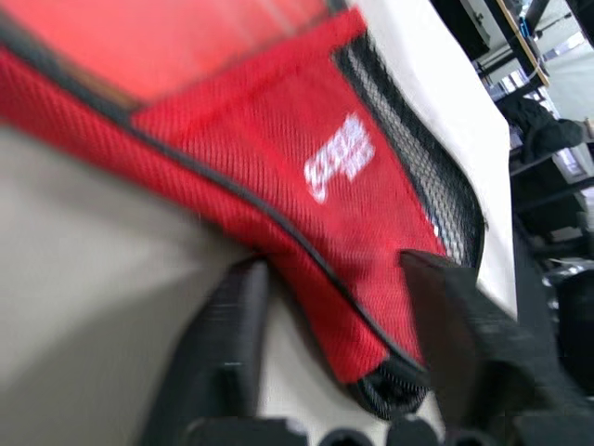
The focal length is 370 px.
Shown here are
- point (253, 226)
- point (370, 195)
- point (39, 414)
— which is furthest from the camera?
point (370, 195)

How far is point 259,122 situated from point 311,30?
0.060m

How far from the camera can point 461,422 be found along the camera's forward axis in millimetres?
76

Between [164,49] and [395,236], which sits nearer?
[164,49]

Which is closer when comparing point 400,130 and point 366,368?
point 366,368

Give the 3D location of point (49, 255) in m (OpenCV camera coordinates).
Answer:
(-0.048, 0.006, 0.071)

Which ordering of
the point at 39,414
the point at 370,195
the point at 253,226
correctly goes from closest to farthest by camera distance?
the point at 39,414, the point at 253,226, the point at 370,195

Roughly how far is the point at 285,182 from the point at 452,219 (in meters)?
0.108

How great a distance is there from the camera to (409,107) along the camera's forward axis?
18.4cm

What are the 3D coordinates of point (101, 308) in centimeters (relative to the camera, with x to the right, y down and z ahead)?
(-4.0, 1.7, 7.4)

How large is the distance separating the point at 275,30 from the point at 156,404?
12.1 cm

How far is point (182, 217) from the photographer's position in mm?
90

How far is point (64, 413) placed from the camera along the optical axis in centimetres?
6.6

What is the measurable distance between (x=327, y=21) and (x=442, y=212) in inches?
3.83

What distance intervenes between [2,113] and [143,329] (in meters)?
0.053

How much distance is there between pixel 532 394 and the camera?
0.064 metres

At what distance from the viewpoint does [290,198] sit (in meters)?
0.097

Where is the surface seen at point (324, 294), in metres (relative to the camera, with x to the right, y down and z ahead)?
(0.007, 0.019, 0.100)

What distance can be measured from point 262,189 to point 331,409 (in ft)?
0.215

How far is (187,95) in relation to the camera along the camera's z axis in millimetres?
88

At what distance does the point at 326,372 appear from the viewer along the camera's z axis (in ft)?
0.350

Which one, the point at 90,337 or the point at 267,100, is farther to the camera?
the point at 267,100

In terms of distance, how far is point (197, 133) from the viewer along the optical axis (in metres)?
0.085
